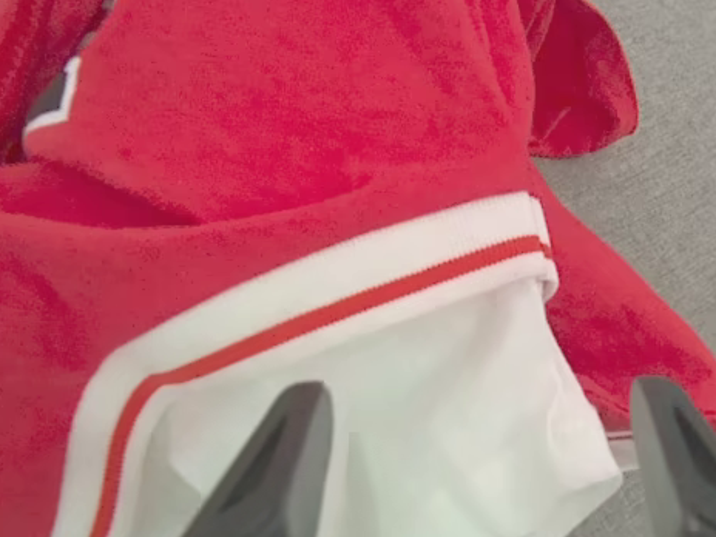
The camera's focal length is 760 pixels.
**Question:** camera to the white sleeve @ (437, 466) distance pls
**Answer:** 15.2cm.

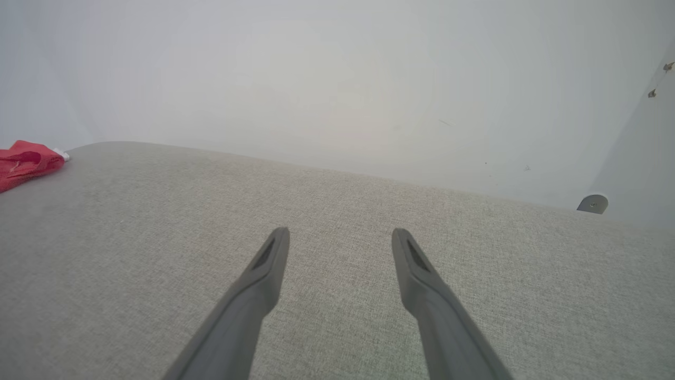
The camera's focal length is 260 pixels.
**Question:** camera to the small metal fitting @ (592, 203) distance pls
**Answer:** 41.8cm.

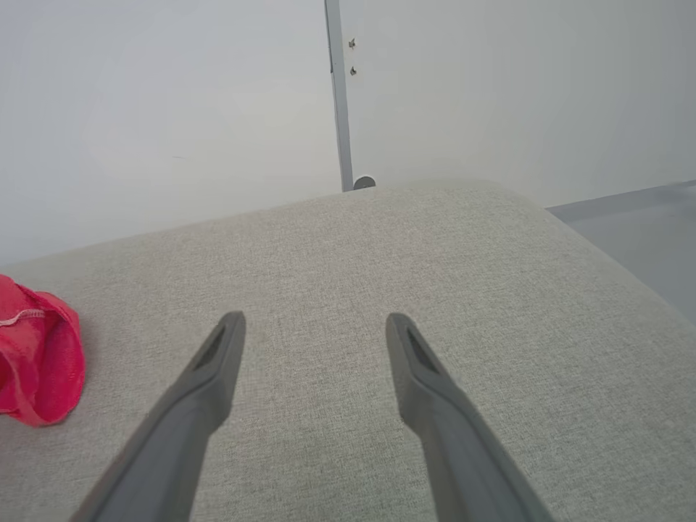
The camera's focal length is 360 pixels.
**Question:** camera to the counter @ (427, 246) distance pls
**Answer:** 32.8cm.

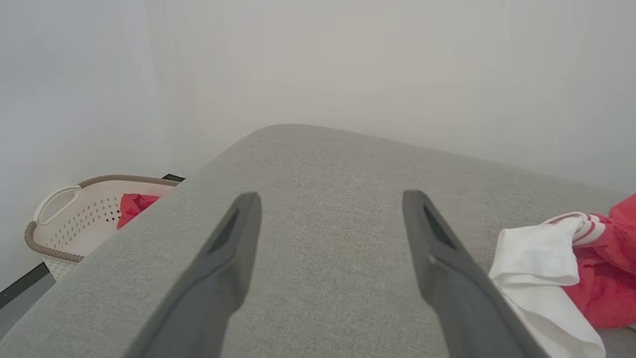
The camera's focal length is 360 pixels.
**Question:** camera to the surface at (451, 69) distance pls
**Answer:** 63.7cm.

